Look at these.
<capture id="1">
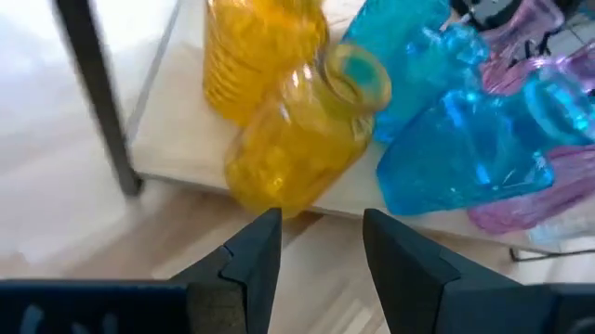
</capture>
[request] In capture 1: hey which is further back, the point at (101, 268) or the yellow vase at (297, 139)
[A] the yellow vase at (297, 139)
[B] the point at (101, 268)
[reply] [B]
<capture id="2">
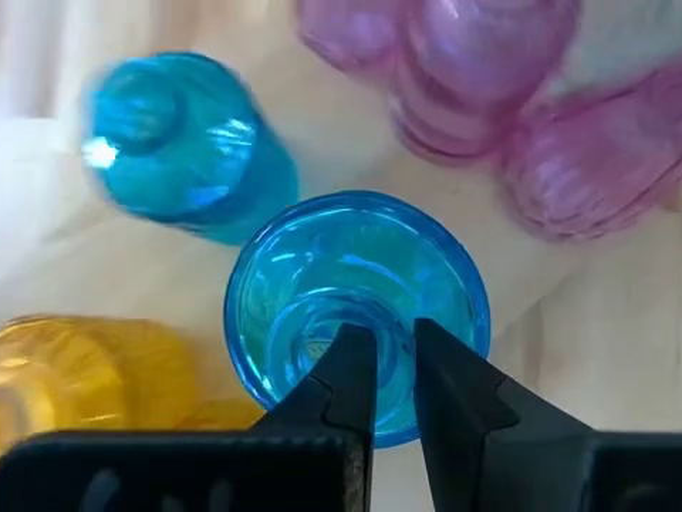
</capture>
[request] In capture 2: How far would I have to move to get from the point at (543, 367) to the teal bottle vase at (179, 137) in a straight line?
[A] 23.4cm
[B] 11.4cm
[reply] [A]
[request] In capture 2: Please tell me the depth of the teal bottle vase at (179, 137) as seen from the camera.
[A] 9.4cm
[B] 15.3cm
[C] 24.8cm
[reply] [B]
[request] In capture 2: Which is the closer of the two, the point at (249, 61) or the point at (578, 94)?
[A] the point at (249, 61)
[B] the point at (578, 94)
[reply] [B]
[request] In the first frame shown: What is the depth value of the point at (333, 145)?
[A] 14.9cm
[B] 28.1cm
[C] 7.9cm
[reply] [A]
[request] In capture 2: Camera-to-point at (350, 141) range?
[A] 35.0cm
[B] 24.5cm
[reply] [B]
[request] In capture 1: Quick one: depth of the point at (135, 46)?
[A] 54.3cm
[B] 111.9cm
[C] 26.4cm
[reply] [C]
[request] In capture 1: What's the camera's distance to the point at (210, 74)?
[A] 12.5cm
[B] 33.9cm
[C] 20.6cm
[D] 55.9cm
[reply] [C]
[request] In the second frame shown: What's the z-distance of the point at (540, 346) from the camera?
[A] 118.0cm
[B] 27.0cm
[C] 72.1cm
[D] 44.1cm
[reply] [B]
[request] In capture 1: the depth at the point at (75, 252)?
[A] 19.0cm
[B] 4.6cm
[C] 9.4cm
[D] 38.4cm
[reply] [A]
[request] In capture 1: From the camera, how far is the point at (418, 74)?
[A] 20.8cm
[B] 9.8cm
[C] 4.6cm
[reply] [A]
